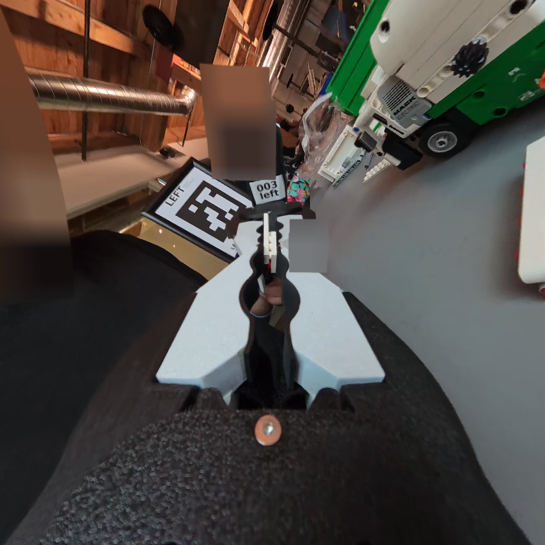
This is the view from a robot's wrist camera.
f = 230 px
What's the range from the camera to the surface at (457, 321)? 11.4 centimeters
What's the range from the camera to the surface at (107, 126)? 337.2 centimeters
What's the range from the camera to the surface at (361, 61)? 40.6 centimeters
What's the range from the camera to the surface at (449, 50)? 11.7 centimeters
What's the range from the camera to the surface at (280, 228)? 20.5 centimeters
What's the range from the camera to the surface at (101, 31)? 242.1 centimeters
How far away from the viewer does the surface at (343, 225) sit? 32.1 centimeters
